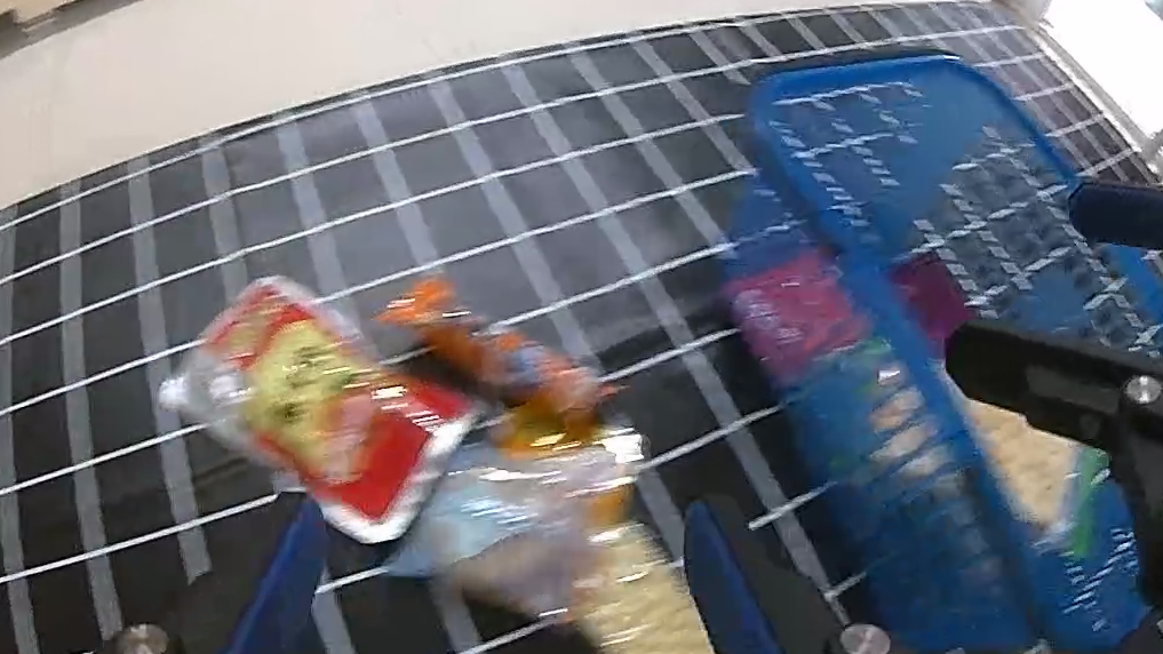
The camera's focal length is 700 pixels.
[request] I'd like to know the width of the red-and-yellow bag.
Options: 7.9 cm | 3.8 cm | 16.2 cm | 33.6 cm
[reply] 7.9 cm
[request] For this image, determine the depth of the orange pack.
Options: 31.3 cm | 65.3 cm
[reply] 31.3 cm
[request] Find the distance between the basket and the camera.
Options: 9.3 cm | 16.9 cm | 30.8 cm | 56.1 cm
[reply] 30.8 cm
